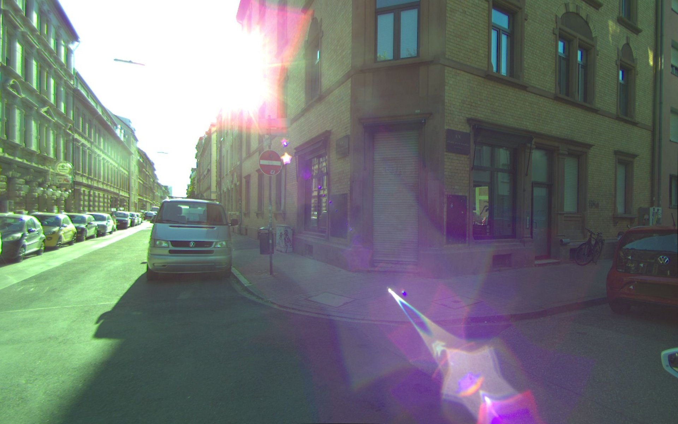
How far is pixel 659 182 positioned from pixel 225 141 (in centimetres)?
2933

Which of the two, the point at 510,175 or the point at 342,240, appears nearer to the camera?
the point at 342,240

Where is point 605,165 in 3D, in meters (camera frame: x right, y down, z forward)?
(9.14, -1.62, 12.06)

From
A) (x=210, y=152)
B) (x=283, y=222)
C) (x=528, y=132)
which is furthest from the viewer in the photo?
(x=210, y=152)

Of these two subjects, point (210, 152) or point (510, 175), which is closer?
point (510, 175)

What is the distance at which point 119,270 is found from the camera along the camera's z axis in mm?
8127

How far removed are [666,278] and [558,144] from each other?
6.39 m

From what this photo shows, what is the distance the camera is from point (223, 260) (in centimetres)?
807

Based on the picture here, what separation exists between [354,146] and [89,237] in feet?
52.5

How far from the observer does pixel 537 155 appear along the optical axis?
10.7 meters

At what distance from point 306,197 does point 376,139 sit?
187 inches

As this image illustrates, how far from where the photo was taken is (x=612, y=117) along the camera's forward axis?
12.2 meters

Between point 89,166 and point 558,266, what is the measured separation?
133ft

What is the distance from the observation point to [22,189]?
67.7 ft

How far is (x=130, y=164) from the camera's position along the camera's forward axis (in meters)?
63.8

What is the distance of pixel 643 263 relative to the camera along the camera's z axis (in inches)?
210

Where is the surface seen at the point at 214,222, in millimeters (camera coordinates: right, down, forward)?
(-2965, 175, 8122)

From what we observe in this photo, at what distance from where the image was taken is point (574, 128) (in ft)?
35.9

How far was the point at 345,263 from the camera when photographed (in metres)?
8.49

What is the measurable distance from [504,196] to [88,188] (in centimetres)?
3898

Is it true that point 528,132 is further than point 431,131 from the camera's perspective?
Yes

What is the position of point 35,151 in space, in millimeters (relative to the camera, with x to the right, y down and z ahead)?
(-19160, -3809, 21791)

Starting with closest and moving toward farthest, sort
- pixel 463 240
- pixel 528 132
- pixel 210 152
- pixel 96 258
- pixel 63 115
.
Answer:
1. pixel 463 240
2. pixel 528 132
3. pixel 96 258
4. pixel 63 115
5. pixel 210 152
